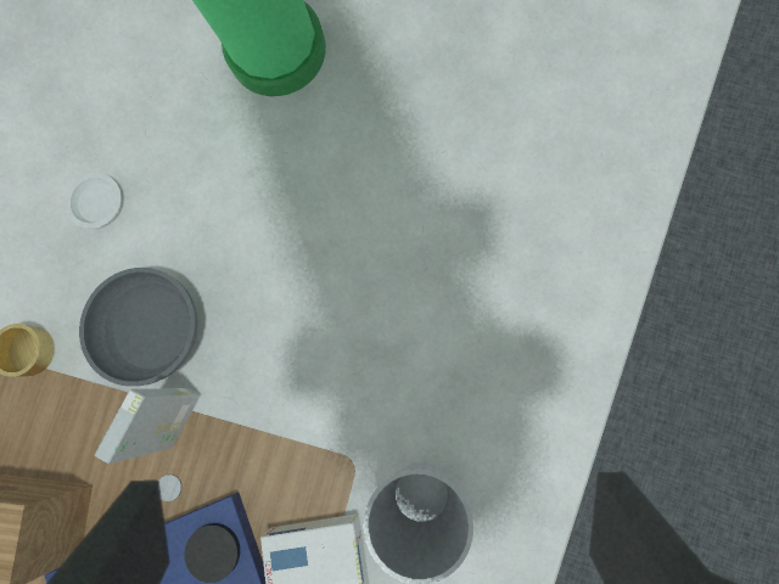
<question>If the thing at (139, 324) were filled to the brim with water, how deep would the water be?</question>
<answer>Approx. 2.4cm.</answer>
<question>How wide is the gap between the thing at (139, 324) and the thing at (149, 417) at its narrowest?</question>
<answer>Approx. 1.1cm.</answer>
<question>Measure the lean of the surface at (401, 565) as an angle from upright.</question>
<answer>Approx. 6°.</answer>
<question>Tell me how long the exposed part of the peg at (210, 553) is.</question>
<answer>Approx. 0.7cm.</answer>
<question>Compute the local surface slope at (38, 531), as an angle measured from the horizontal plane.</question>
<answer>Approx. 90°.</answer>
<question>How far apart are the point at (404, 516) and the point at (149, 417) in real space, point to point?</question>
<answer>Approx. 20.3cm.</answer>
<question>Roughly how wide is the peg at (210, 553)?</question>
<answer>Approx. 4.1cm.</answer>
